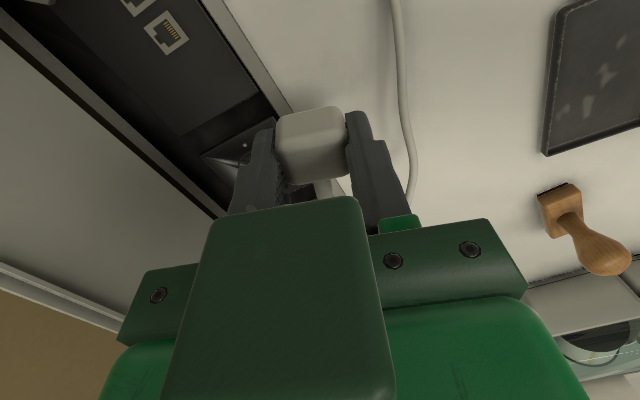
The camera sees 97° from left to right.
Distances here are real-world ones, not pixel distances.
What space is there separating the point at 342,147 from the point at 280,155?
0.097 feet

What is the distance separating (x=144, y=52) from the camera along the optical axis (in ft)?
0.680

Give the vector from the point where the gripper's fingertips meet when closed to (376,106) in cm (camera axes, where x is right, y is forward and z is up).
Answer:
(4.3, 4.6, 3.5)

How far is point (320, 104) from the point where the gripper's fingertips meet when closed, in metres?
0.055

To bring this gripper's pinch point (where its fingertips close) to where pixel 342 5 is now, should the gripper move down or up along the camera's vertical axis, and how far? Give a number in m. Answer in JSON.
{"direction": "up", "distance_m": 0.077}

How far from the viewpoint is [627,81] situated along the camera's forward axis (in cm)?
19.7

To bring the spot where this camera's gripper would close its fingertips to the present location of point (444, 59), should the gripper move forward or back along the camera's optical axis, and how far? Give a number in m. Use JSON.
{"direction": "forward", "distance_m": 0.027}

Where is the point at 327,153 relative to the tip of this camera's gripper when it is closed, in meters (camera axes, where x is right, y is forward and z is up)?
(0.007, -0.019, -0.009)

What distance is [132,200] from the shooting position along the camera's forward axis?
0.205 metres

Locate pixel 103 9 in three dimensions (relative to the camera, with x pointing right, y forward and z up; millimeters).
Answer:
(-142, 189, 125)

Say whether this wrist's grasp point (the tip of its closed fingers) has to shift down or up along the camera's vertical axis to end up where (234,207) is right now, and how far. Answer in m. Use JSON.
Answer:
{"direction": "down", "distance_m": 0.034}

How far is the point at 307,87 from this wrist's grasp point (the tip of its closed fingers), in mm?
56

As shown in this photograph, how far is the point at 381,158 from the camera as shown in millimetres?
112

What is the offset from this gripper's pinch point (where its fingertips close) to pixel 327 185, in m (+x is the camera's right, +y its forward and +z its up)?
(0.007, 0.003, -0.023)

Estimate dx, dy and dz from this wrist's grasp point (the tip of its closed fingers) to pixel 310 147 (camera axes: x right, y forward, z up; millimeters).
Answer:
(-1, -22, -7)

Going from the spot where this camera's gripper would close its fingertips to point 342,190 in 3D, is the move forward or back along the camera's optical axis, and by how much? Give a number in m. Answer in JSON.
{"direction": "forward", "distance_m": 0.096}

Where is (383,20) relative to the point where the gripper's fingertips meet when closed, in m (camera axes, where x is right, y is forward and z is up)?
(0.040, 0.011, 0.073)

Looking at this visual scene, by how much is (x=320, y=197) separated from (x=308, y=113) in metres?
0.046

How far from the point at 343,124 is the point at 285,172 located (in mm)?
37

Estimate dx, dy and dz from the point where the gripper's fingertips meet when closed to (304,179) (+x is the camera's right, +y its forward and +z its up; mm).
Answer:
(-5, -8, -20)
